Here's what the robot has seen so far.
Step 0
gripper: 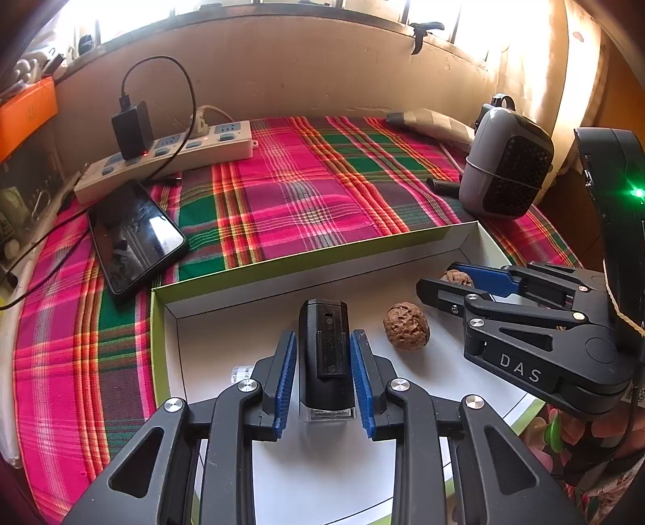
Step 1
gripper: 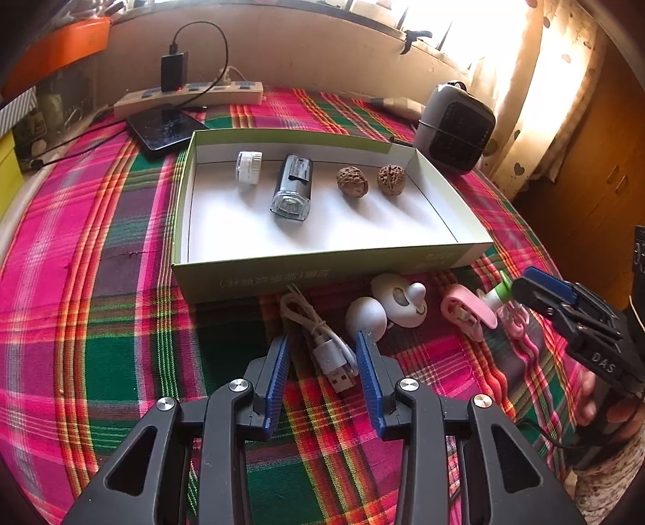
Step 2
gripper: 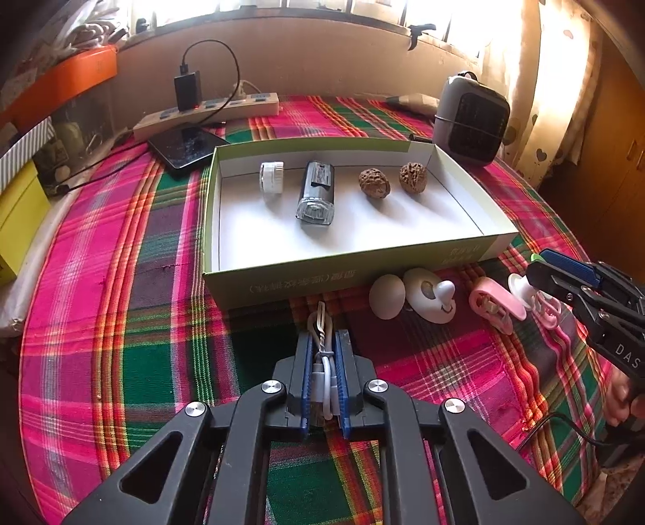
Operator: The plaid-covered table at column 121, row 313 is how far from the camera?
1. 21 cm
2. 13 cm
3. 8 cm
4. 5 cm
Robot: 2. 13 cm
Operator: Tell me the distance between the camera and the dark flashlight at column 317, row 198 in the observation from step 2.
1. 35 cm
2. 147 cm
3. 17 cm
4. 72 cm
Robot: 3. 17 cm
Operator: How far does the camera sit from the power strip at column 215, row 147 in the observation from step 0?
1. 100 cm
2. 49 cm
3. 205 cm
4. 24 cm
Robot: 4. 24 cm
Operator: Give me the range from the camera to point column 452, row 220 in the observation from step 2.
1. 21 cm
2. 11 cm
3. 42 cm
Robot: 1. 21 cm
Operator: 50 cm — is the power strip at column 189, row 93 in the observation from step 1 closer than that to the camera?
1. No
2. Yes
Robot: 2. Yes
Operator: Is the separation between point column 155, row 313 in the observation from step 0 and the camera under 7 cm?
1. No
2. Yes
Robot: 1. No
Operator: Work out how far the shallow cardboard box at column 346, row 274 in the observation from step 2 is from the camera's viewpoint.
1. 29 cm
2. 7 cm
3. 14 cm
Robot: 3. 14 cm
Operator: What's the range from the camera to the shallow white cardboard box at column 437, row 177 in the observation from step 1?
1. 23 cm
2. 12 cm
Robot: 1. 23 cm
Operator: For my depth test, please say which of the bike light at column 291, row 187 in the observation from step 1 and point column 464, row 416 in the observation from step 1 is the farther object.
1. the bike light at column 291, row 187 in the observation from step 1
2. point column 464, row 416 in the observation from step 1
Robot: 1. the bike light at column 291, row 187 in the observation from step 1
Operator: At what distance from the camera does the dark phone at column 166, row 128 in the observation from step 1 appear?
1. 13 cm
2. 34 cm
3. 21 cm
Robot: 3. 21 cm
